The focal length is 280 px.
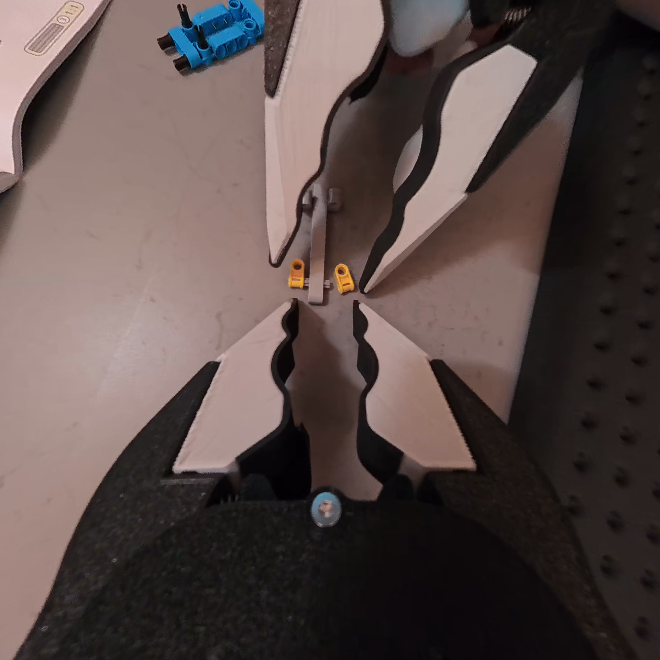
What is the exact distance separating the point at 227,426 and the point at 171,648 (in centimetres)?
3.9

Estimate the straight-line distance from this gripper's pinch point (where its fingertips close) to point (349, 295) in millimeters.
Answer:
15

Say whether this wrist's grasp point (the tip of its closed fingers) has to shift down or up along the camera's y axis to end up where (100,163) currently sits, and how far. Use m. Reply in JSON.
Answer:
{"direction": "up", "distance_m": 0.078}

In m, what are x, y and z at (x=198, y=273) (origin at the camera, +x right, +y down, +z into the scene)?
(-0.072, -0.031, 0.152)

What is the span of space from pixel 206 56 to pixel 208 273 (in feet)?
0.433

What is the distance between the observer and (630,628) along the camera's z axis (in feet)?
0.432

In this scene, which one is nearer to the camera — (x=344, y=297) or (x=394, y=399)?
(x=394, y=399)

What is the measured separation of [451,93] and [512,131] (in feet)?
0.089

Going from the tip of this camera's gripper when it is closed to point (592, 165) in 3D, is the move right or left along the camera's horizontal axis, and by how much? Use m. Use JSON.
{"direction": "right", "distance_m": 0.166}

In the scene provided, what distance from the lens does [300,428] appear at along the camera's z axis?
0.147m

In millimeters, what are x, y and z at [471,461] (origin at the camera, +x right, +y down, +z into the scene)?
(33, 30, 64)

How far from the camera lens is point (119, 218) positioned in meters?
0.150

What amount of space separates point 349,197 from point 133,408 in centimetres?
16.6

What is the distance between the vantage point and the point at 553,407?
0.147 meters

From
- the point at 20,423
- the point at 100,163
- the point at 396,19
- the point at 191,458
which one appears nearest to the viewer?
the point at 191,458

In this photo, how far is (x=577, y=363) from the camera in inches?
5.91

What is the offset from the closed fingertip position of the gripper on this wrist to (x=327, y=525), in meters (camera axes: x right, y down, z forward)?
(0.000, 0.051, -0.101)

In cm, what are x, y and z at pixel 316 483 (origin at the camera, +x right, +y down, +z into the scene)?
(-0.7, 8.0, 14.4)

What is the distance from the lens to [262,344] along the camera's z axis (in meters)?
0.101

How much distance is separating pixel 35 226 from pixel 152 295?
0.226ft

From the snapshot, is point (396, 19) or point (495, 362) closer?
point (396, 19)

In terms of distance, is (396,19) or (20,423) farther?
(20,423)

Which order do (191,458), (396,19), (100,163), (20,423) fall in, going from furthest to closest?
(100,163) → (20,423) → (396,19) → (191,458)

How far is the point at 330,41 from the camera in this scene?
8.3 cm

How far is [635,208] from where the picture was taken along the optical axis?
167 millimetres

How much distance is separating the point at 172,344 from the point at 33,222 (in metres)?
0.096

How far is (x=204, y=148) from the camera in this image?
0.531 feet
